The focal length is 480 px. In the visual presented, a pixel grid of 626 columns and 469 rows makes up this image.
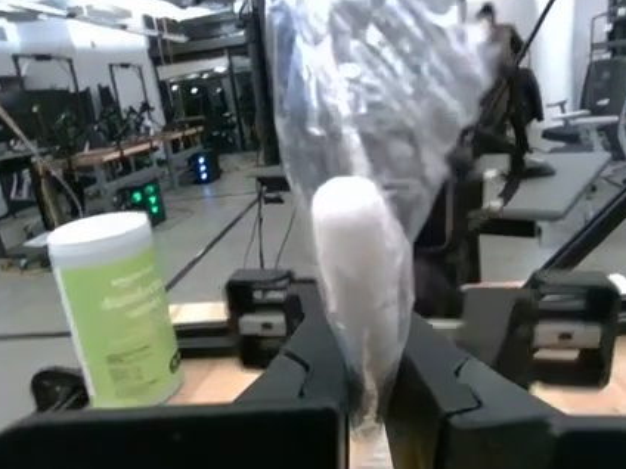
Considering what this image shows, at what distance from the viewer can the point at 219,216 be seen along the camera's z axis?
4989 mm

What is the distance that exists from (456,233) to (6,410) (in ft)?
8.359

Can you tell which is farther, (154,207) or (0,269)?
(154,207)

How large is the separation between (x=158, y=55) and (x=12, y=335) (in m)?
3.759

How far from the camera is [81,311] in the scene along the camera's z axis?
50.6cm

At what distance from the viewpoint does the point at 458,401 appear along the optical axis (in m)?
0.061

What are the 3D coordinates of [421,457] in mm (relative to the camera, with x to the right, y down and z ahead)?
(16, 32, 69)

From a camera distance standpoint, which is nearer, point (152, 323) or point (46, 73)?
point (152, 323)

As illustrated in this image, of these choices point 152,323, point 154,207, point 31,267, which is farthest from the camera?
point 154,207

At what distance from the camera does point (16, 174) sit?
485.5cm

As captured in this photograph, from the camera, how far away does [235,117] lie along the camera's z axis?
5.759 m

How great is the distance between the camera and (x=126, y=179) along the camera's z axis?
5.118m

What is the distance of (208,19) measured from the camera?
5.614m

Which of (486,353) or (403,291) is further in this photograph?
(486,353)

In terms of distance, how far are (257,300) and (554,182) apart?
3.203 ft

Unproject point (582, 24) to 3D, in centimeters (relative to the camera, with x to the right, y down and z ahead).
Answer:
(241.7, -188.8, 420.0)

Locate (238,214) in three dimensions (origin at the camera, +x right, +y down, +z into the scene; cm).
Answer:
(-76.3, -20.7, 492.8)

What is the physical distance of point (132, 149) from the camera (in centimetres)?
523.0

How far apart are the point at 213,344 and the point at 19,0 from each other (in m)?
6.198

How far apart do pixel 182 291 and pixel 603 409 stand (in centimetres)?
298.9

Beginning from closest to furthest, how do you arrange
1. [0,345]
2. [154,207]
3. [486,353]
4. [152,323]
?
[486,353] → [152,323] → [0,345] → [154,207]

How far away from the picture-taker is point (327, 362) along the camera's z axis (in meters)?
0.073

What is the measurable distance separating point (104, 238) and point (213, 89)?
18.150ft
